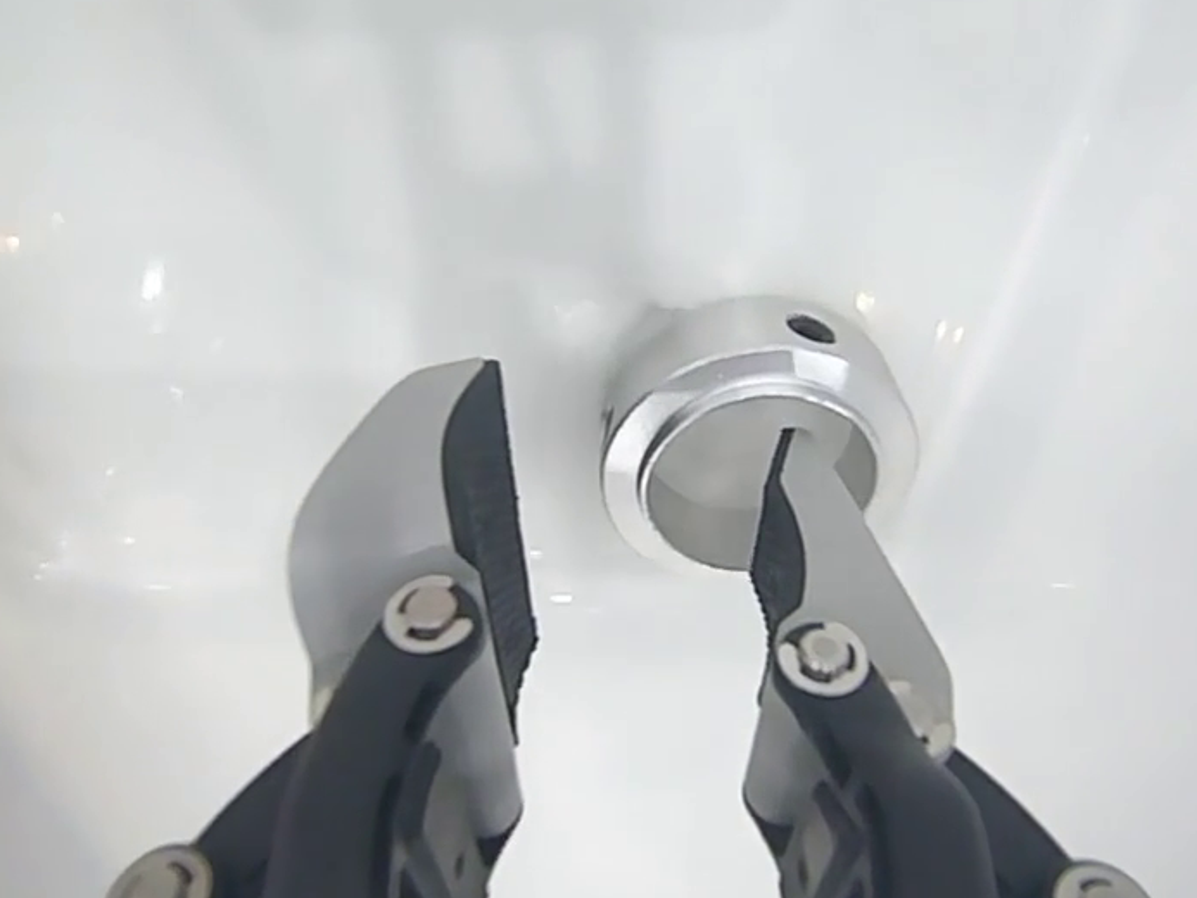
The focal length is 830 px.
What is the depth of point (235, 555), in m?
0.155
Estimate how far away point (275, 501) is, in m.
0.147
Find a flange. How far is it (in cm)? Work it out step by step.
Position in the image: (703, 396)
Edge pixels: (604, 477), (889, 373)
Size in the image = sqrt((889 - 604)^2 + (477 - 373)^2) = 303 px
Real size: about 4.5 cm
Depth = focal length * real size / size in the image = 830 * 4.5 / 303 = 12.3 cm
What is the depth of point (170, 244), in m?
0.115
